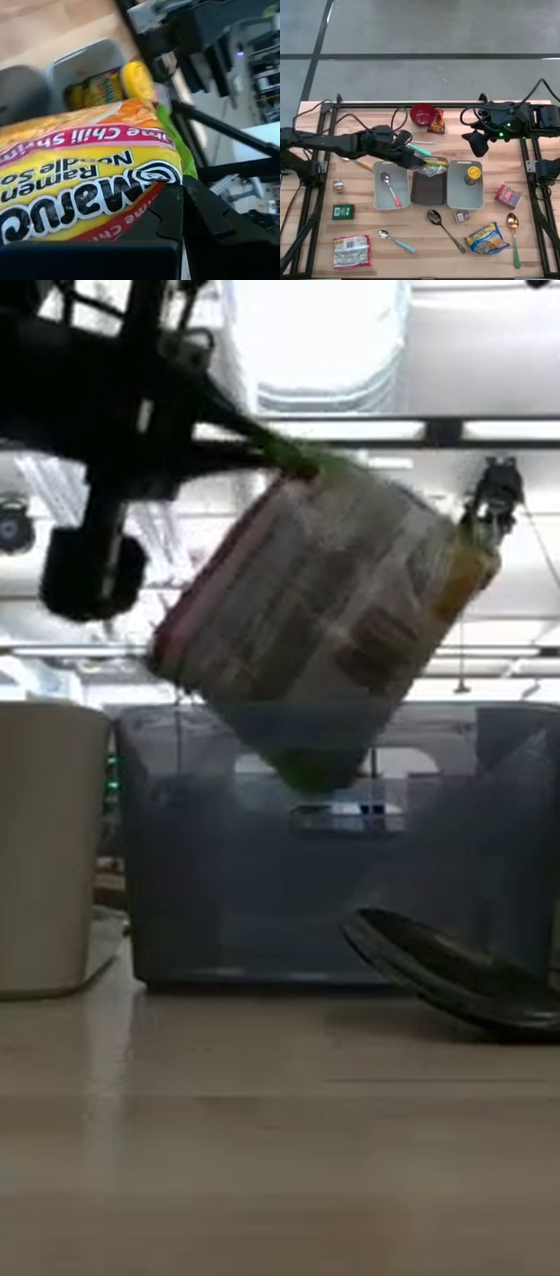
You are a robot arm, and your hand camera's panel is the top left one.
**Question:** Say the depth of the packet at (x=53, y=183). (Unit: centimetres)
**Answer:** about 10.3 centimetres

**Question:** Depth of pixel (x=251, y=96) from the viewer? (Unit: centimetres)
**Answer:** about 486.5 centimetres

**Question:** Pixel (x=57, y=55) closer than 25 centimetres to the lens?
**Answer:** nope

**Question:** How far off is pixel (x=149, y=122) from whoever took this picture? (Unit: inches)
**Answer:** about 5.1 inches

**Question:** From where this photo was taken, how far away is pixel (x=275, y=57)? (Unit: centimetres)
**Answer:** about 455.9 centimetres

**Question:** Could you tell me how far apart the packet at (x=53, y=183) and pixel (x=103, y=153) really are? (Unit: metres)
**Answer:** about 0.024 metres

